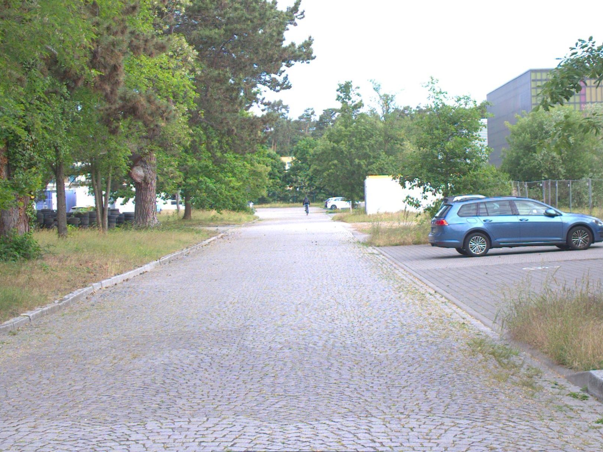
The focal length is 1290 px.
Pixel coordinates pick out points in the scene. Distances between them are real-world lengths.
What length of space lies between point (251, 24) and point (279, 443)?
133 ft

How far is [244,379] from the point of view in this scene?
431 inches

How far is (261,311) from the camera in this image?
17.7 m

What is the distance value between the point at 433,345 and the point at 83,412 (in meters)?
5.16

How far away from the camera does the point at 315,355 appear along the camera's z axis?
41.1ft

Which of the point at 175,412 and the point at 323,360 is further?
the point at 323,360

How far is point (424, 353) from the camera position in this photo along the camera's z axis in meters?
12.8

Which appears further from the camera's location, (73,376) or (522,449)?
(73,376)

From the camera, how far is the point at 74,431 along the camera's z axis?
8640mm

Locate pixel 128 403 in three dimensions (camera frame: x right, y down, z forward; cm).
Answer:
(-131, 134, 980)

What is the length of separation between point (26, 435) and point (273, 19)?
40.1 meters

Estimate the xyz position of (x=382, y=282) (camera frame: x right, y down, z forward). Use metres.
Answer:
(1.51, 1.05, 24.05)

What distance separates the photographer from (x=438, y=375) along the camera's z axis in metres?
11.2

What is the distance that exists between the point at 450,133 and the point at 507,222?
1117 centimetres

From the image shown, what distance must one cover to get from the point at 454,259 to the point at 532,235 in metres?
2.23

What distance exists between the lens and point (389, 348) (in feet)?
43.5

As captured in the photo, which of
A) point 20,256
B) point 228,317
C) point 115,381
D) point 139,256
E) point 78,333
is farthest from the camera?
point 139,256

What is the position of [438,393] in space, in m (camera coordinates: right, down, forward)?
(1.08, 1.31, 10.15)

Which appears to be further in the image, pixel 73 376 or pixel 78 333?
pixel 78 333

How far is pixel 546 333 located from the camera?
43.2 ft

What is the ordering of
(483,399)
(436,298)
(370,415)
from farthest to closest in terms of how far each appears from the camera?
(436,298)
(483,399)
(370,415)

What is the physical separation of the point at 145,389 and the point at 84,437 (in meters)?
2.25

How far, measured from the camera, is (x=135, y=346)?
45.7 feet
